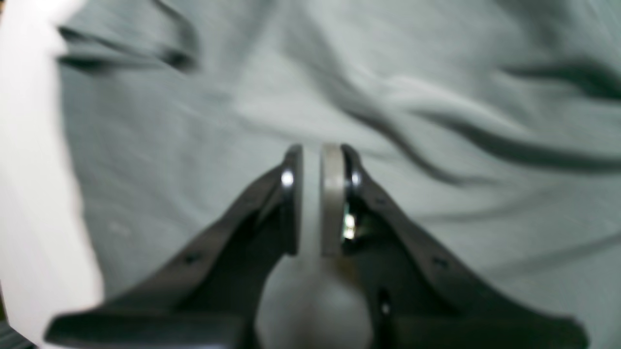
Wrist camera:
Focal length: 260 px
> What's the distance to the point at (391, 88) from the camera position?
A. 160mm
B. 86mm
A
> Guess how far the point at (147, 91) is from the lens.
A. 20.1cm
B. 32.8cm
A
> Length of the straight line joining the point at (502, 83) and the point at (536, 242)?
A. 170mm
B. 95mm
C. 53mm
B
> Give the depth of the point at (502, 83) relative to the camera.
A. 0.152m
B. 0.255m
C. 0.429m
A
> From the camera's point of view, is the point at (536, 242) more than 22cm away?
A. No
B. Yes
A
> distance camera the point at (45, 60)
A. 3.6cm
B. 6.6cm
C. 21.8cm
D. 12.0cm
C
